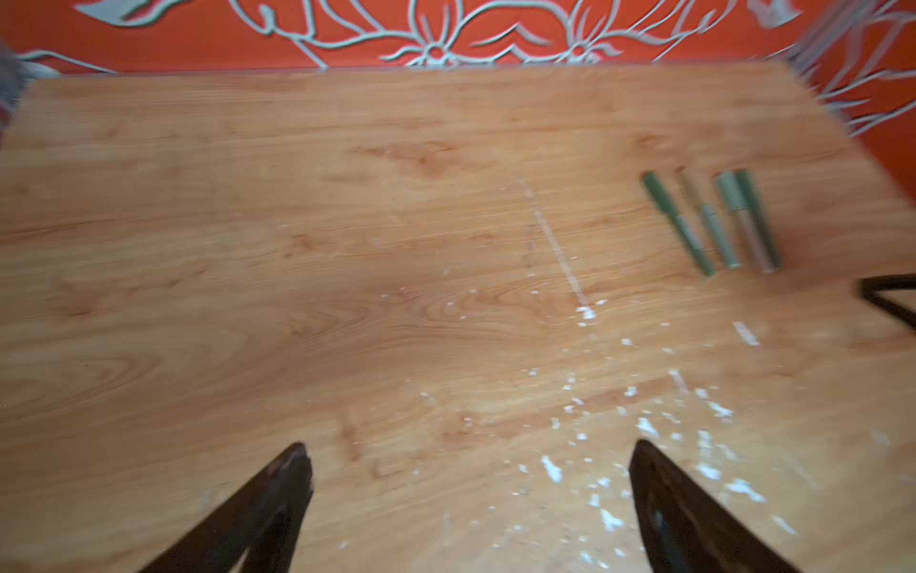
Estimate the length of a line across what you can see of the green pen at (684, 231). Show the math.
Physical size ≈ 14.2 cm
Opposite edges: (644, 173), (713, 274)
Size in pixels = √((713 - 644)² + (274 - 173)²) = 122 px
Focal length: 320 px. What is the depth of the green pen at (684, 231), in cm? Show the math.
Depth = focal length · physical size / size in pixels = 320 · 14.2 / 122 = 37.2 cm
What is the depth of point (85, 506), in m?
0.22
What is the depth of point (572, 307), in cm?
32.8
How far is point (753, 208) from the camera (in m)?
0.41
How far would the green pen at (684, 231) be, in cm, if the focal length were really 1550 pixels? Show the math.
Depth = focal length · physical size / size in pixels = 1550 · 14.2 / 122 = 180.4 cm
